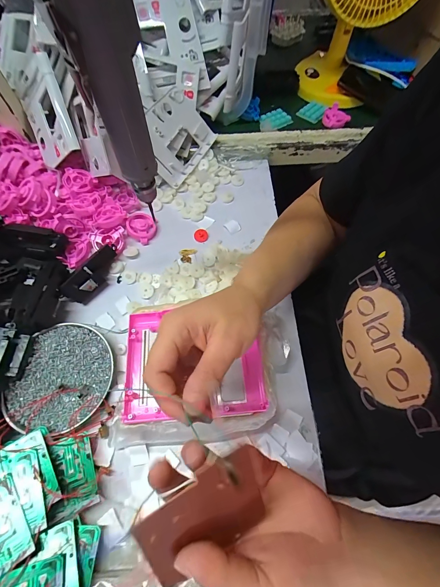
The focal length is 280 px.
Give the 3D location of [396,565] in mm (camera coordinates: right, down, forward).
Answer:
(121, 187, 192)

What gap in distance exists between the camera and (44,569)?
250 millimetres

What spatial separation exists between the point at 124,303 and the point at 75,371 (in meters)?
0.112

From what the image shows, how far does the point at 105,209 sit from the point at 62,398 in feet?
0.954

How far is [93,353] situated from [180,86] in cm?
48.8

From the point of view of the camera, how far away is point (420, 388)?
0.671 feet

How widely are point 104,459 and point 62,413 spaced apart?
0.076m

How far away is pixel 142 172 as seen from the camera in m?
0.263

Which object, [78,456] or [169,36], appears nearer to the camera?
[78,456]

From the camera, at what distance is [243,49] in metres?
0.484

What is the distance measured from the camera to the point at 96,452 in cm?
33.0

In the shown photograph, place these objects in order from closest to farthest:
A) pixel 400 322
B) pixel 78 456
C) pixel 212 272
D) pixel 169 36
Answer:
pixel 400 322
pixel 78 456
pixel 212 272
pixel 169 36

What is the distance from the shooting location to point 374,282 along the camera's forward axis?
247mm

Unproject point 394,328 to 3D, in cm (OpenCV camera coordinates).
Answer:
(14.3, 2.8, 22.9)

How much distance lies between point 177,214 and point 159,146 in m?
0.119

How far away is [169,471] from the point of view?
0.601 feet

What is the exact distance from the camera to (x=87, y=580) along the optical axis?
0.865ft

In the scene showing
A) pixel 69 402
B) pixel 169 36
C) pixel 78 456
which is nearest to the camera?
pixel 78 456

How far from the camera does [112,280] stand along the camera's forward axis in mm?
440

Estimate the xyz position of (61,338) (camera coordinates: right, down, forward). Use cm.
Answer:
(-21.2, 6.1, 37.4)

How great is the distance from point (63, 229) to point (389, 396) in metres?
0.485

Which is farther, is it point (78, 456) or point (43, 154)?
point (43, 154)

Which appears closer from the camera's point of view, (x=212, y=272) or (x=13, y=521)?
(x=13, y=521)
